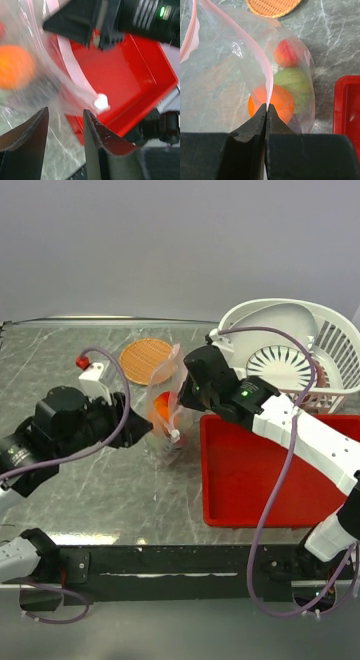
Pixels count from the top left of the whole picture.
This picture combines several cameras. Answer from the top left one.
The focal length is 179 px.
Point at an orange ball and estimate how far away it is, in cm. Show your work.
Location: (10, 67)
Edge pixels: (6, 45), (15, 89)
Apparent span = √((15 − 6)² + (89 − 45)²) = 45 px
True span ≈ 7.1 cm
Depth = focal length × true span / apparent span = 179 × 7.1 / 45 = 28.2 cm
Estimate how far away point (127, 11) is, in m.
0.165
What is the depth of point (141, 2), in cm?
15.7
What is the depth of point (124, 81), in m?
0.593
